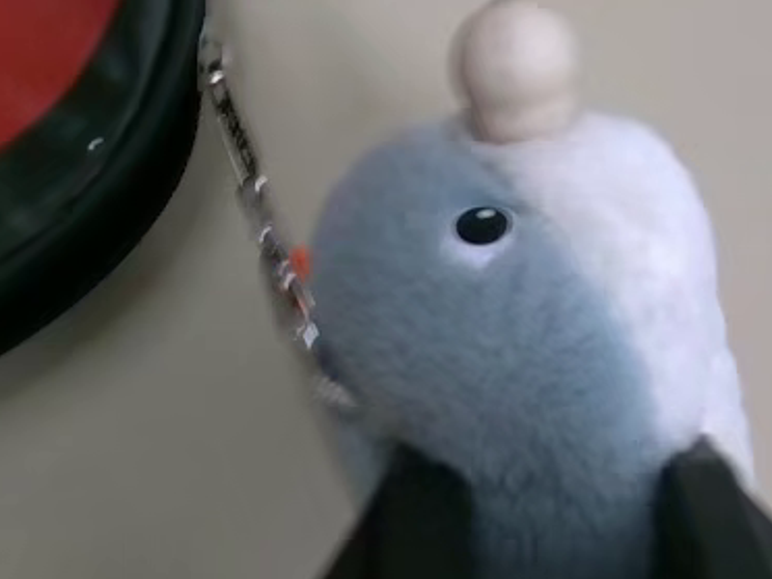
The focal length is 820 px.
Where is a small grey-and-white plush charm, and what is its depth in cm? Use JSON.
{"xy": [524, 364], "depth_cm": 8.1}
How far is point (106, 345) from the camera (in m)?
0.123
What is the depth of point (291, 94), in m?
0.153
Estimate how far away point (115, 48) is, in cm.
12.6
